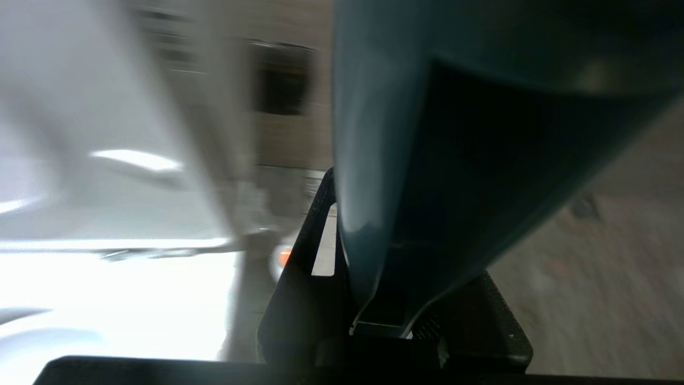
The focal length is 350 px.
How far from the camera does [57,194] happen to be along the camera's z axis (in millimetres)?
247

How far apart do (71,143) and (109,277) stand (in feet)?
0.641

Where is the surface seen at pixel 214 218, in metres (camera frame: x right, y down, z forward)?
(-0.121, 0.025, 0.311)

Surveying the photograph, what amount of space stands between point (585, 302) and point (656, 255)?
0.313 meters

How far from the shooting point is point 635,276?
3.058ft

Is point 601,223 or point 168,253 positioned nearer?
point 168,253

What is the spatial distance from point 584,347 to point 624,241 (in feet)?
1.204

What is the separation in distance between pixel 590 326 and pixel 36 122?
109.5 cm

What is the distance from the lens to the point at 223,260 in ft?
1.266

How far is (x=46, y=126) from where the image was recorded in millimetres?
194

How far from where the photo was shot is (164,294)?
14.04 inches

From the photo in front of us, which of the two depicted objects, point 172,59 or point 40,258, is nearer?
point 172,59

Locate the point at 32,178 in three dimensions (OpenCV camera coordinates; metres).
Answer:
(-0.229, -0.009, 0.244)

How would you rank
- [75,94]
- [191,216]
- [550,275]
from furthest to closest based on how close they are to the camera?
[550,275] → [191,216] → [75,94]

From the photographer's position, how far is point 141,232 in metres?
0.315

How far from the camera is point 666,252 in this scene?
986 millimetres

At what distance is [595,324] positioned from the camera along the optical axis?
0.850m
